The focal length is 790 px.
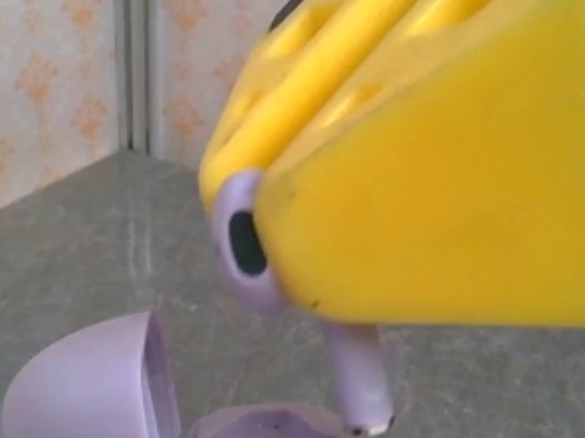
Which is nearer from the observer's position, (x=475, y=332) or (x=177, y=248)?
(x=475, y=332)

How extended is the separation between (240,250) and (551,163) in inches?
1.27

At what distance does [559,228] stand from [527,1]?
0.062 ft

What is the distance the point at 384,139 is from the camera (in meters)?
0.07

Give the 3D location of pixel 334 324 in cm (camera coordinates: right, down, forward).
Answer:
(0.5, 1.1, 8.5)

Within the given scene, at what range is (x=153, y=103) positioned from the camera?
0.93m

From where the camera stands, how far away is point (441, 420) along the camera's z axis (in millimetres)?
546

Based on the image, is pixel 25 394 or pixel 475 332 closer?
pixel 25 394

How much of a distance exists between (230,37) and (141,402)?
0.82 m

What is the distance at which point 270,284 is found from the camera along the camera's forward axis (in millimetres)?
81

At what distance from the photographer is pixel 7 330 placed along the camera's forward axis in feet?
1.95

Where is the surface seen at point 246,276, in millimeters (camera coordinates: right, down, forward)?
(-5, 6, 82)

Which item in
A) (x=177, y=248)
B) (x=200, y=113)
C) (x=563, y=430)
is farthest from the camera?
(x=200, y=113)

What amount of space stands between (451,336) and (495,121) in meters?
0.59

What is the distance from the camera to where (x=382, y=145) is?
0.229 feet

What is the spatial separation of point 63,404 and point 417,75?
4.2 cm

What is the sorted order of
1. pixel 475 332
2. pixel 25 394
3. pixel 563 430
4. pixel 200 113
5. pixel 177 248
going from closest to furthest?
1. pixel 25 394
2. pixel 563 430
3. pixel 475 332
4. pixel 177 248
5. pixel 200 113

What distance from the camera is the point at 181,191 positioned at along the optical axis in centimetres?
82.9

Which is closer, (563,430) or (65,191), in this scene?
(563,430)

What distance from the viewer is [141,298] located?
0.65 metres

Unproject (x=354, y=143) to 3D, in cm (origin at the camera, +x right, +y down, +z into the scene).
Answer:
(0.5, -0.6, 7.0)

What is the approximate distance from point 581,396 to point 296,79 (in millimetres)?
557

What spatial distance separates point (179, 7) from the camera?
876 millimetres
